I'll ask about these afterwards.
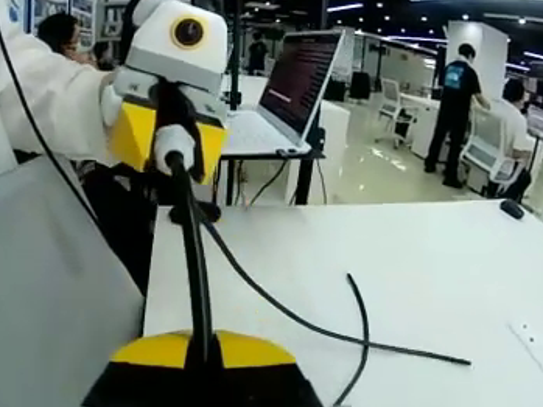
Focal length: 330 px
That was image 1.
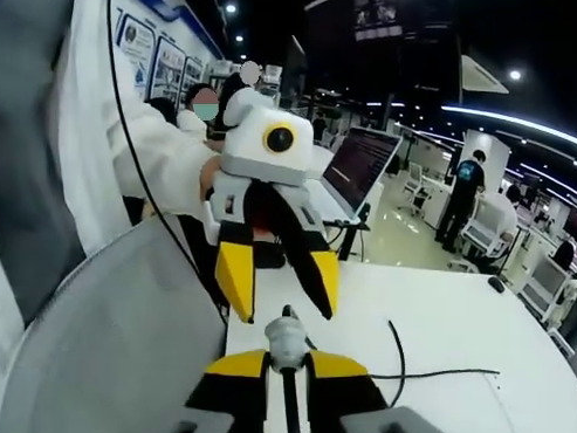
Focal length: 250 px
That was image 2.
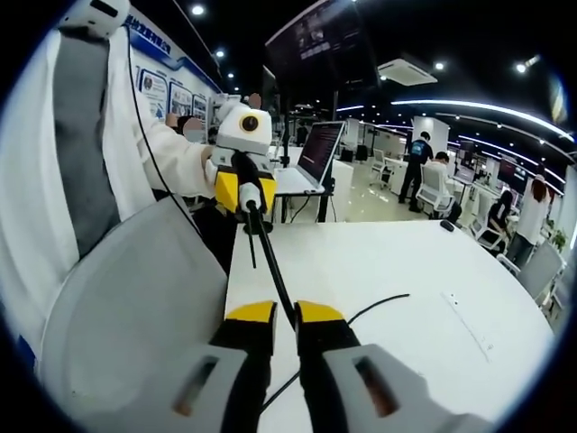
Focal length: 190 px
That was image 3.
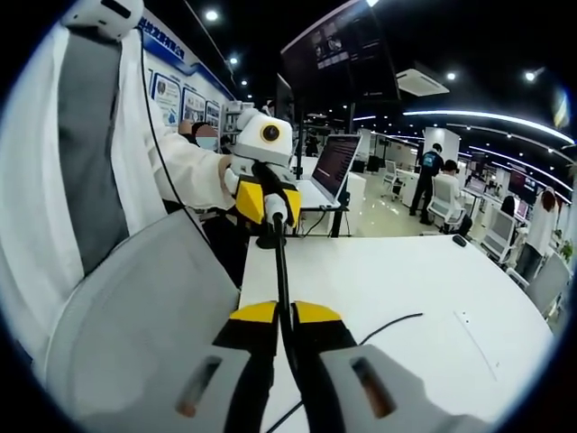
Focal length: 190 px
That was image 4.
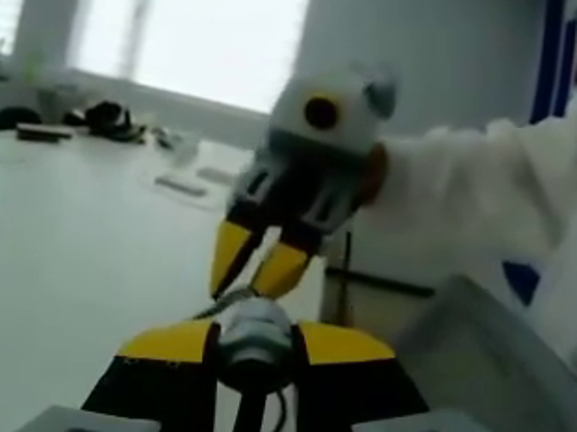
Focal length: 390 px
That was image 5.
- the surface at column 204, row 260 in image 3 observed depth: 379 millimeters
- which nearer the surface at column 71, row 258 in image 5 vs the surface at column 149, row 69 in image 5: the surface at column 71, row 258 in image 5
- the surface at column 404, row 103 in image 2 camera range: 4987 millimeters
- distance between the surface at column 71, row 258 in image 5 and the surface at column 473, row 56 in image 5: 2393 millimeters
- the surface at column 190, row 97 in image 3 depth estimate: 2475 millimeters
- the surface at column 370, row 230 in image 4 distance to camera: 2537 millimeters
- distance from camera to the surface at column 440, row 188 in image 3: 1936 millimeters
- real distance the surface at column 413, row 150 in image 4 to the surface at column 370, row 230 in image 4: 4132 millimeters
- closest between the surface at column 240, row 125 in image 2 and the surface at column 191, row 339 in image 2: the surface at column 240, row 125 in image 2
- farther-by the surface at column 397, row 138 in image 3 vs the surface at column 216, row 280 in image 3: 4449 millimeters
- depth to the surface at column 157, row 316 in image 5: 528 millimeters
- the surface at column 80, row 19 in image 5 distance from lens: 2272 millimeters
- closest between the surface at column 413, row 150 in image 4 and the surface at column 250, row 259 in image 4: the surface at column 250, row 259 in image 4
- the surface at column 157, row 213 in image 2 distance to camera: 283 millimeters
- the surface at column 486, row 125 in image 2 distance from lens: 4218 millimeters
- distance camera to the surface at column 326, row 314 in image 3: 86 millimeters
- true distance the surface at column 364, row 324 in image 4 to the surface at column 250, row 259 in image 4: 366 millimeters
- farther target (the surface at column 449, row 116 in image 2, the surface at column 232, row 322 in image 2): the surface at column 449, row 116 in image 2
